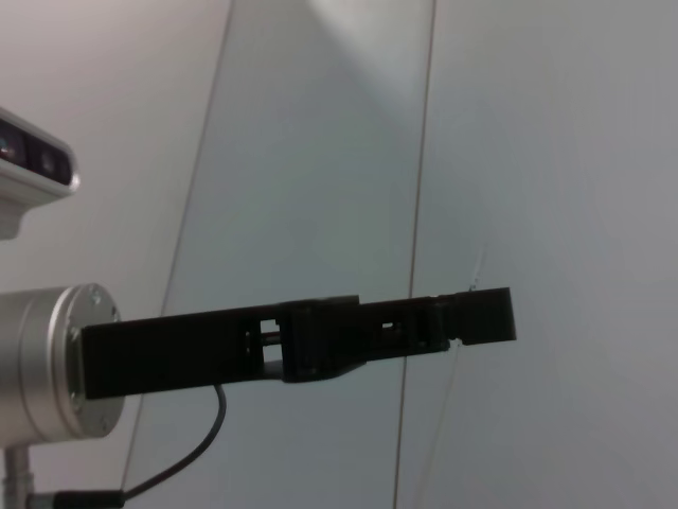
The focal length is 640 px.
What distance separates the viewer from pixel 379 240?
0.674 metres

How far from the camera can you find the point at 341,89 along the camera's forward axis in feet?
2.628

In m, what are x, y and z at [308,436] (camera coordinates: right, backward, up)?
(-0.038, -0.639, -0.180)

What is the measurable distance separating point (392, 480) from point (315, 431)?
10.3 cm

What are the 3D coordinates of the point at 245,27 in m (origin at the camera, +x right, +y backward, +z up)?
(-0.156, -0.990, 0.350)

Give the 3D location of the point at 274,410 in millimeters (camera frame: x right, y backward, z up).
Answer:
(-76, -678, -164)

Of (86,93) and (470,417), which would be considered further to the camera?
(86,93)

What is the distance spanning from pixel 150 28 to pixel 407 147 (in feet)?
1.426

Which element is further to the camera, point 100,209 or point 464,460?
point 100,209

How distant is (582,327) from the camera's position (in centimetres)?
51.3

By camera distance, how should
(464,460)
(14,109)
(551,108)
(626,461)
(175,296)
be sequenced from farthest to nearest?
(175,296) > (14,109) > (551,108) > (464,460) > (626,461)

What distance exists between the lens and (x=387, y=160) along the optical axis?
0.708 metres

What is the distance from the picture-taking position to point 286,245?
761 mm

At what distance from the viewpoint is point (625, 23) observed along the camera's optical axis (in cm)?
58.6

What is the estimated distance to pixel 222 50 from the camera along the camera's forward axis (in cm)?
100.1

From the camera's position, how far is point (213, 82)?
0.980 m

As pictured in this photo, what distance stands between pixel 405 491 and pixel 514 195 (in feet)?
0.922

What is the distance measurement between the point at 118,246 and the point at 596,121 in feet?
1.882

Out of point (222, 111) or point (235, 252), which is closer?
point (235, 252)

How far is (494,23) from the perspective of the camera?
68.3 centimetres

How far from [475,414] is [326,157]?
366 mm

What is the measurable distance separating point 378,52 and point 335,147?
0.129 metres

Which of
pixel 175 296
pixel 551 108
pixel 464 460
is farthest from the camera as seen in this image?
pixel 175 296
